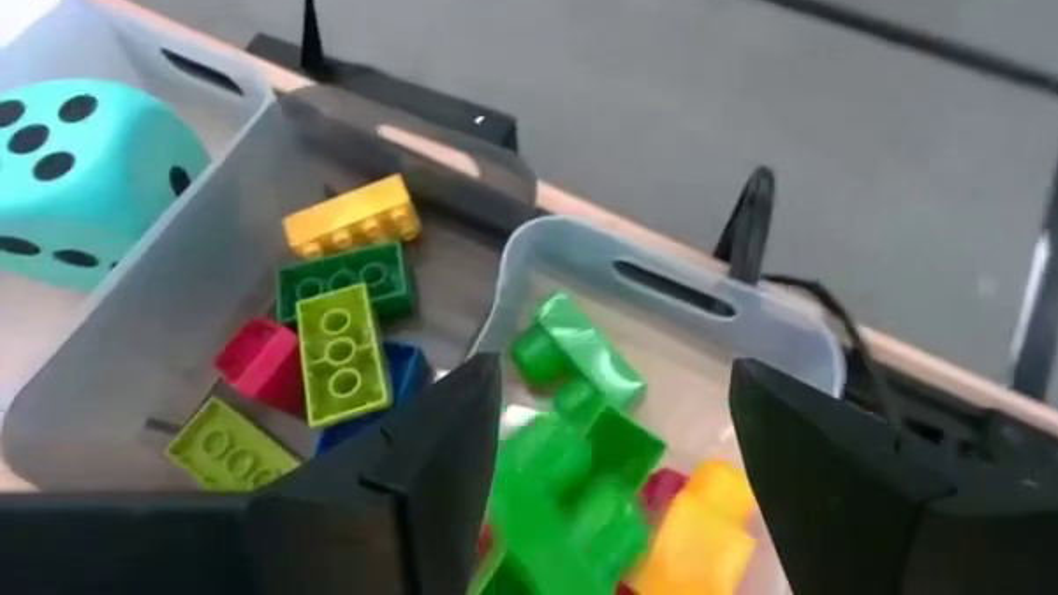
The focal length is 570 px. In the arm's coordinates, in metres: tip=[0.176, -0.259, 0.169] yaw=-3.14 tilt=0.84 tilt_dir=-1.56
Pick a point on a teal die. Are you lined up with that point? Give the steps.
Teal die: at (71, 152)
Going straight down, the gripper lands at: (594, 476)
Error right in the image ≈ -0.229 m
Error up in the image ≈ 0.131 m
Image right, in the arm's axes = (cos(yaw), sin(yaw)) = (cos(-3.14), sin(-3.14)) = (-1.000, -0.002)
Image up, in the arm's axes = (-sin(yaw), cos(yaw)) = (0.002, -1.000)
Move = error right × image right + error up × image up = -0.229 × (-1.000, -0.002) + 0.131 × (0.002, -1.000) = (0.229, -0.131) m
Target = tip + move = (0.176, -0.259) + (0.229, -0.131) = (0.405, -0.390) m
Distance to move = √(0.229² + (-0.131)²) = 0.264 m
Lined up (within 0.02 m)? 0.264 ≥ 0.02, so no
